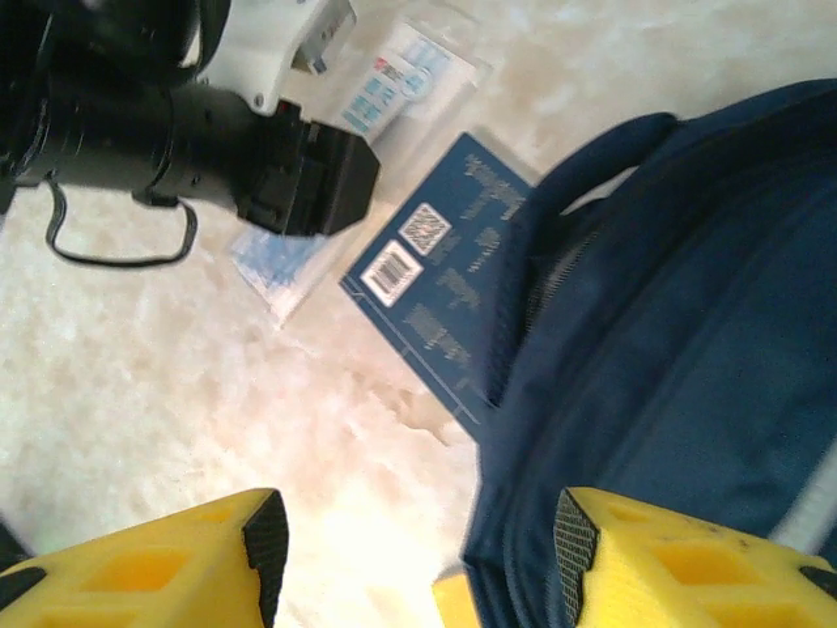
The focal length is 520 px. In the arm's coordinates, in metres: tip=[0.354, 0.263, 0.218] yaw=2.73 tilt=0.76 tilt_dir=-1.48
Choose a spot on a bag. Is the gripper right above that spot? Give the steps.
Bag: at (658, 369)
Where the gripper would land: (550, 462)
Error right in the image ~ 0.043 m
Error up in the image ~ 0.035 m
Image right, in the arm's axes = (cos(yaw), sin(yaw)) = (cos(2.73), sin(2.73)) = (-0.916, 0.400)
Image up, in the arm's axes = (-sin(yaw), cos(yaw)) = (-0.400, -0.916)
Move = error right * image right + error up * image up = 0.043 * (-0.916, 0.400) + 0.035 * (-0.400, -0.916) = (-0.053, -0.015) m
Target = tip + move = (0.354, 0.263) + (-0.053, -0.015) = (0.301, 0.248) m
Length of the move = sqrt((-0.053)**2 + (-0.015)**2) = 0.055 m
Lined up (within 0.02 m)? 0.055 >= 0.02, so no
